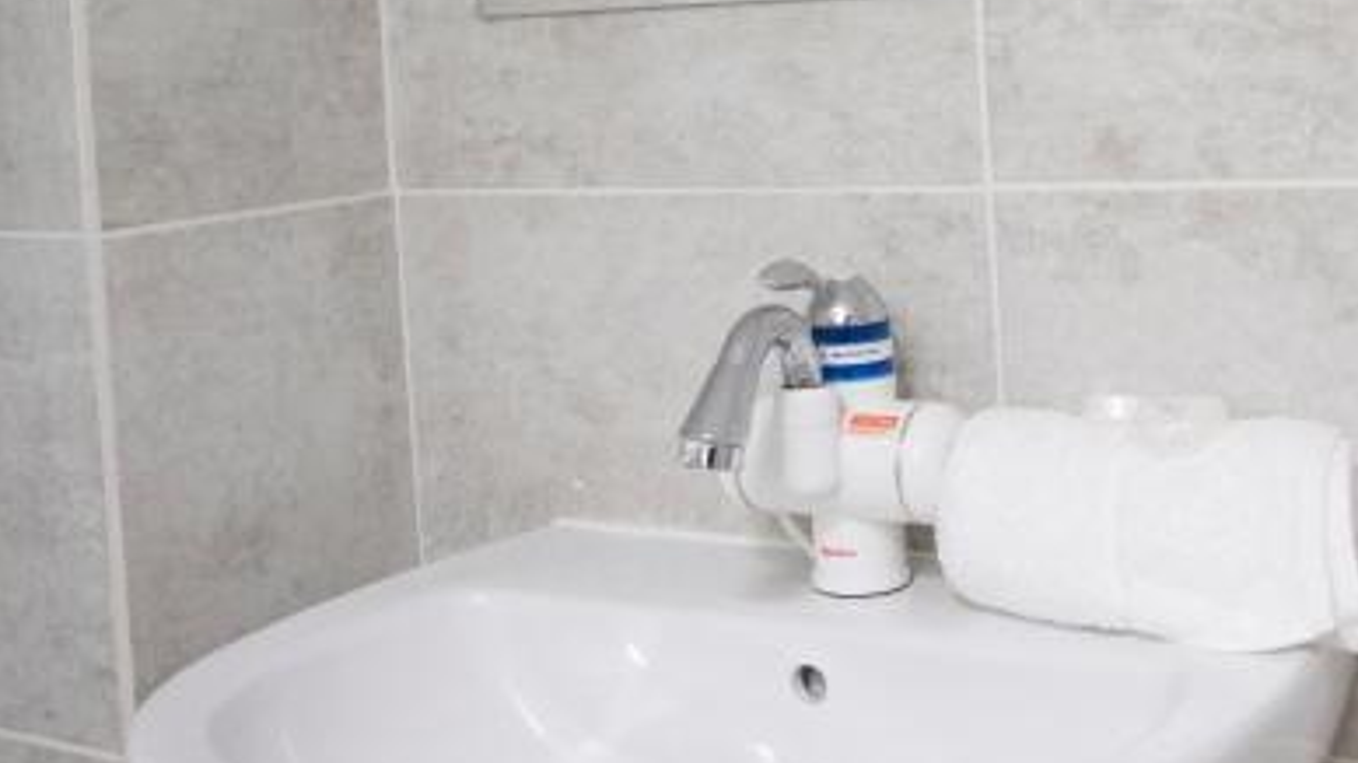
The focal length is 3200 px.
The range from the camera to the white towel located at <1163, 530> is 1.51 m.
Taking depth into account, the white towel located at <1163, 530> and the chrome faucet located at <743, 383> are 0.23 m apart.
The distance from the camera to the spot at pixel <505, 176> is 1.85 m.
The chrome faucet has a depth from the camera of 1.59 m.
The z-distance from the camera to the spot at pixel <789, 148> is 1.74 m.
From where the picture was taken, the spot at pixel <428, 645> is about 1.69 m away.
The range from the camera to the spot at pixel <1, 134> is 1.73 m.
The estimated distance from the spot at pixel <505, 176> to the spot at pixel <428, 645> is 0.30 m.
